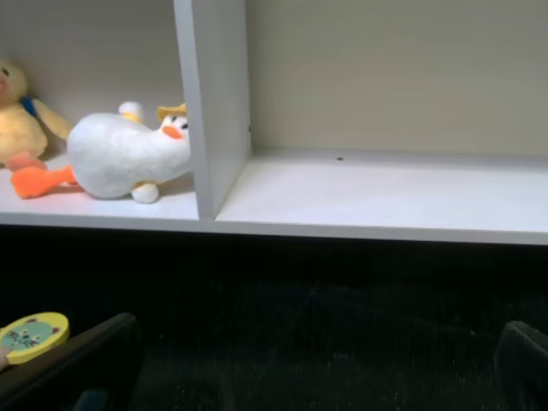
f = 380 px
Were the wrist camera rolled upside down about its lens axis, would the white plush duck at <128, 158> show up to the left or right of the yellow plush duck at <8, 140>? -> left
Suppose the camera were aimed squarely at the yellow plush duck at <8, 140>. Which way, right or left, should it pan to center the white plush duck at <128, 158>? -> right
